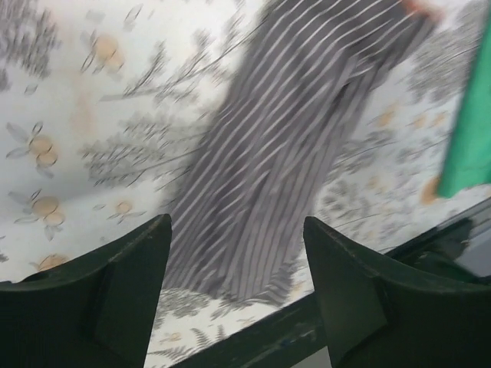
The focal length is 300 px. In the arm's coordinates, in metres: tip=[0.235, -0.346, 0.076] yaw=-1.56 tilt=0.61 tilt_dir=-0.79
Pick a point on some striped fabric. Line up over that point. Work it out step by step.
Striped fabric: at (319, 54)
Where the gripper would land: (200, 180)
Offset right in the image: about 0.070 m
Offset up in the image: about 0.074 m
Image right, in the arm's axes = (cos(yaw), sin(yaw)) = (cos(-1.56), sin(-1.56)) = (0.011, -1.000)
Image up, in the arm's axes = (-sin(yaw), cos(yaw)) = (1.000, 0.011)
Move = offset right * image right + offset up * image up = 0.070 * (0.011, -1.000) + 0.074 * (1.000, 0.011) = (0.075, -0.069) m
Target = tip + move = (0.235, -0.346) + (0.075, -0.069) = (0.310, -0.415) m
Distance to move = sqrt(0.075^2 + (-0.069)^2) = 0.102 m
Lined up before the move (within 0.02 m)? 0.102 >= 0.02, so no
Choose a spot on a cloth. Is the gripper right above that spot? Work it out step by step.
Cloth: at (468, 162)
Where the gripper would land: (200, 180)
Offset right in the image: about 0.295 m
Offset up in the image: about -0.036 m (as if seen from straight overhead; perspective puts the point's pixel above the landing spot)
Image right, in the arm's axes = (cos(yaw), sin(yaw)) = (cos(-1.56), sin(-1.56)) = (0.011, -1.000)
Image up, in the arm's axes = (-sin(yaw), cos(yaw)) = (1.000, 0.011)
Move = offset right * image right + offset up * image up = 0.295 * (0.011, -1.000) + (-0.036) * (1.000, 0.011) = (-0.033, -0.295) m
Target = tip + move = (0.235, -0.346) + (-0.033, -0.295) = (0.202, -0.641) m
Distance to move = sqrt((-0.033)^2 + (-0.295)^2) = 0.297 m
Lined up (within 0.02 m)? 0.297 >= 0.02, so no
